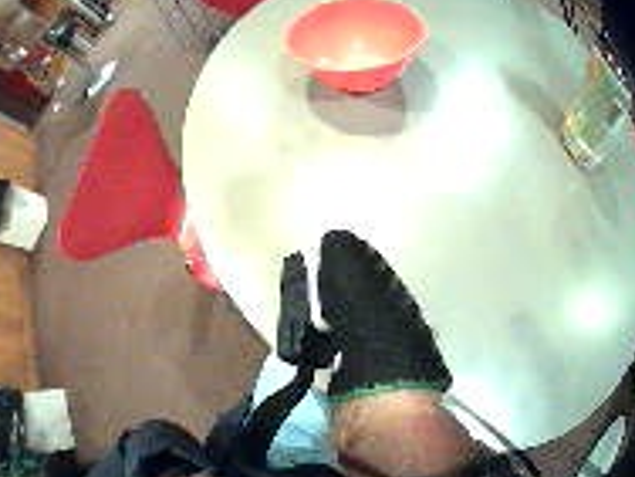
[request] the depth at point column 258, row 275?
[reply] approx. 0.29 m
[request] What's the straight distance from point column 258, row 275 over to point column 217, row 339?
[reply] approx. 0.96 m
[request] i need the depth for point column 72, row 268
[reply] approx. 1.43 m
[request] Does point column 45, row 214 fall at a range of less than 1 m from the camera? (yes/no)
[reply] no
